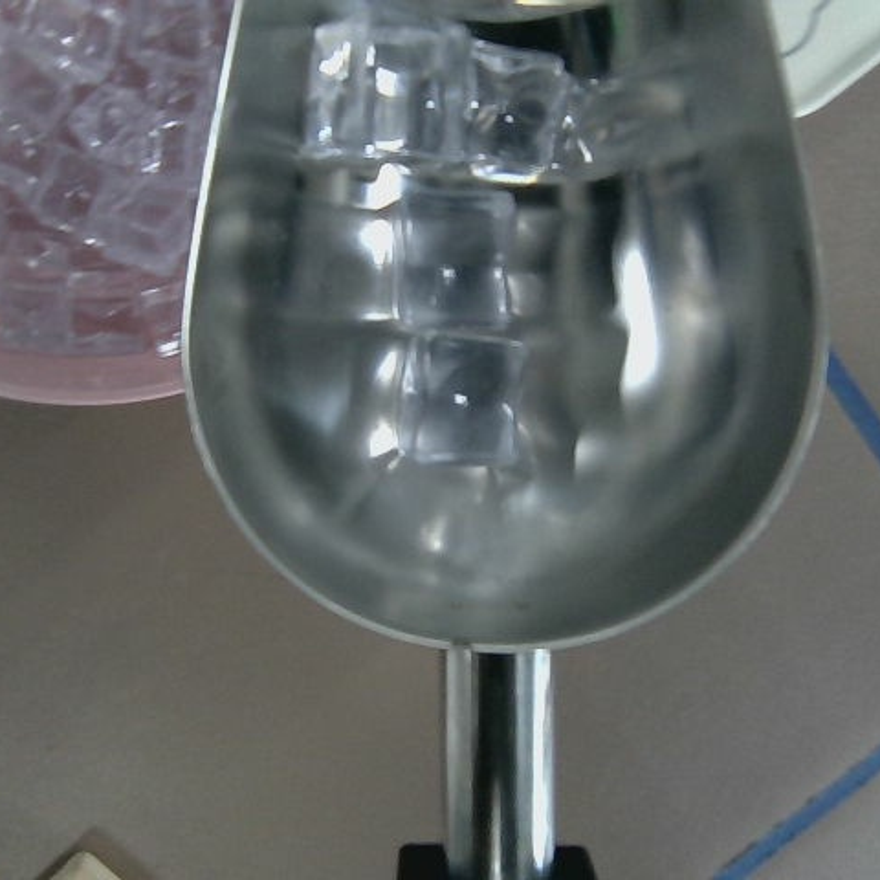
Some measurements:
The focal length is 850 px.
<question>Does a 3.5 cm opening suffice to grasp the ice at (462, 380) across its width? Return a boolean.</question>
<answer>true</answer>
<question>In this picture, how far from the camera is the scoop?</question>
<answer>About 13.9 cm from the camera.</answer>
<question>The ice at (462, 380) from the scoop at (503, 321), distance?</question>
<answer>About 1.2 cm.</answer>
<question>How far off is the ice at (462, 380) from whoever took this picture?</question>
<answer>13.8 cm or so.</answer>
